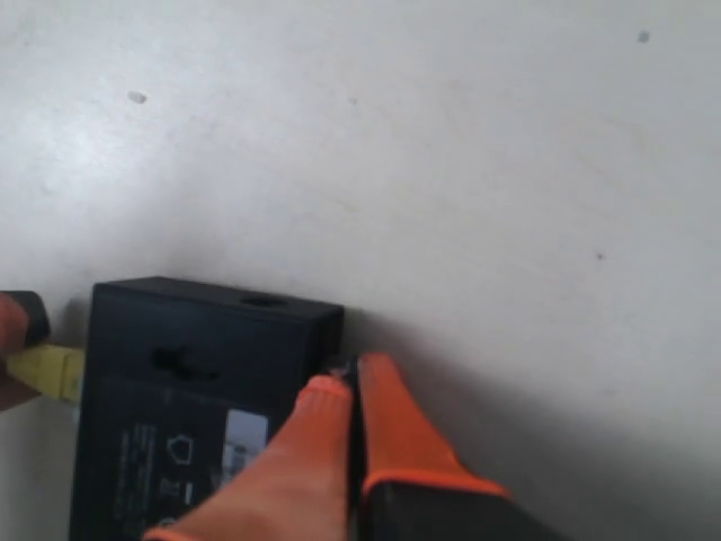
### What left-right and up-down translation of the end effector aligns it with the box at (192, 383), leaving depth alone?
[A] right 0.033 meters; up 0.007 meters
[B] left 0.033 meters; up 0.007 meters
[B]

